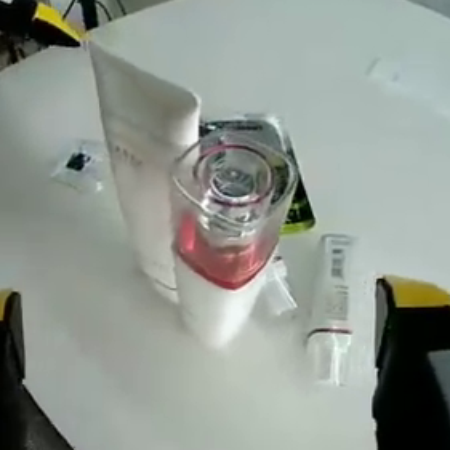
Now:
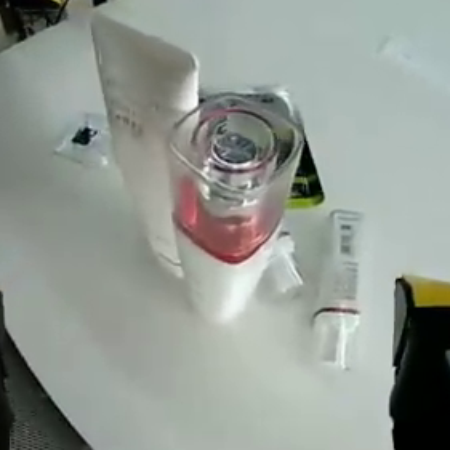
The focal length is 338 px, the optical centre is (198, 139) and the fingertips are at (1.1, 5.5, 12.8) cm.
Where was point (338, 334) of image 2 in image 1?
[331, 354]
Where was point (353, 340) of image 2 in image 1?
[346, 359]
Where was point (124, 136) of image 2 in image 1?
[123, 167]
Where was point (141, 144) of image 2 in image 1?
[141, 176]
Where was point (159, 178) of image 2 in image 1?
[158, 208]
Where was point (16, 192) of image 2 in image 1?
[12, 216]
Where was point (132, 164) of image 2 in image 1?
[129, 193]
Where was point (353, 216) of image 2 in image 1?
[344, 240]
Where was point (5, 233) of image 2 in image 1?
[1, 255]
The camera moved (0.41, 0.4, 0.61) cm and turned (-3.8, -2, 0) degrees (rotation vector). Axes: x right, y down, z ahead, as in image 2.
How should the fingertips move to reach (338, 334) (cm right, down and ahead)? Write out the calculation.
Match in image 1: (331, 354)
Lens distortion: too large to triangulate
Estimated depth ≈ 17.3 cm
Right of the camera ≈ 8.7 cm
Down from the camera ≈ 12.3 cm
Offset = (right, down, depth) − fingertips = (8.7, 12.3, 17.3) − (1.1, 5.5, 12.8) = (7.6, 6.8, 4.5) cm
Would the fingertips close on that exact spot? no
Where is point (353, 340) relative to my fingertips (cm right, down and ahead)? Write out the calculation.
Match in image 1: (346, 359)
Lens distortion: too large to triangulate
Estimated depth ≈ 17.2 cm
Right of the camera ≈ 9.9 cm
Down from the camera ≈ 12.9 cm
Offset = (right, down, depth) − fingertips = (9.9, 12.9, 17.2) − (1.1, 5.5, 12.8) = (8.8, 7.4, 4.4) cm
Would the fingertips close on that exact spot? no
